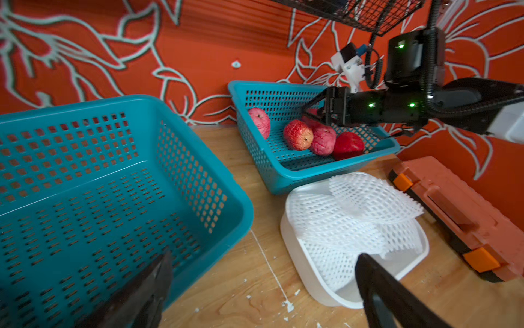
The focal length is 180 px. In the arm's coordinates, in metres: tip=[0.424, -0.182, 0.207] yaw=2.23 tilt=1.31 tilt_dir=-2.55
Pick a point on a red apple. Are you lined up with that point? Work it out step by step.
Red apple: pixel (297, 131)
Spot straight below the gripper: (223, 325)
Gap right in the image ≈ 0.111 m
Gap up in the image ≈ 0.325 m
Image right, in the arm's axes = (cos(yaw), sin(yaw)) = (cos(2.23), sin(2.23)) = (-0.612, 0.790)
Image up, in the arm's axes = (-sin(yaw), cos(yaw)) = (-0.790, -0.612)
Move = gap right × image right + gap up × image up = 0.111 × (-0.612, 0.790) + 0.325 × (-0.790, -0.612) = (-0.325, -0.111) m
Goal = tip + move = (0.424, -0.182) + (-0.325, -0.111) = (0.099, -0.293) m
Length of the move = √((-0.325)² + (-0.111)²) = 0.343 m
Lined up (within 0.02 m)? 0.343 ≥ 0.02, so no
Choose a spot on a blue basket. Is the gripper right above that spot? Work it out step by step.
Blue basket: pixel (117, 189)
Spot straight below the gripper: (223, 325)
Gap right in the image ≈ -0.189 m
Gap up in the image ≈ 0.143 m
Image right, in the arm's axes = (cos(yaw), sin(yaw)) = (cos(2.23), sin(2.23)) = (-0.612, 0.790)
Image up, in the arm's axes = (-sin(yaw), cos(yaw)) = (-0.790, -0.612)
Move = gap right × image right + gap up × image up = -0.189 × (-0.612, 0.790) + 0.143 × (-0.790, -0.612) = (0.003, -0.237) m
Goal = tip + move = (0.424, -0.182) + (0.003, -0.237) = (0.427, -0.419) m
Length of the move = √(0.003² + (-0.237)²) = 0.237 m
Lined up (within 0.02 m)? 0.237 ≥ 0.02, so no
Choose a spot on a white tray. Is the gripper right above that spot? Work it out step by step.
White tray: pixel (401, 261)
Spot straight below the gripper: (223, 325)
Gap right in the image ≈ 0.246 m
Gap up in the image ≈ 0.070 m
Image right, in the arm's axes = (cos(yaw), sin(yaw)) = (cos(2.23), sin(2.23)) = (-0.612, 0.790)
Image up, in the arm's axes = (-sin(yaw), cos(yaw)) = (-0.790, -0.612)
Move = gap right × image right + gap up × image up = 0.246 × (-0.612, 0.790) + 0.070 × (-0.790, -0.612) = (-0.206, 0.152) m
Goal = tip + move = (0.424, -0.182) + (-0.206, 0.152) = (0.218, -0.030) m
Length of the move = √((-0.206)² + 0.152²) = 0.256 m
Lined up (within 0.02 m)? 0.256 ≥ 0.02, so no
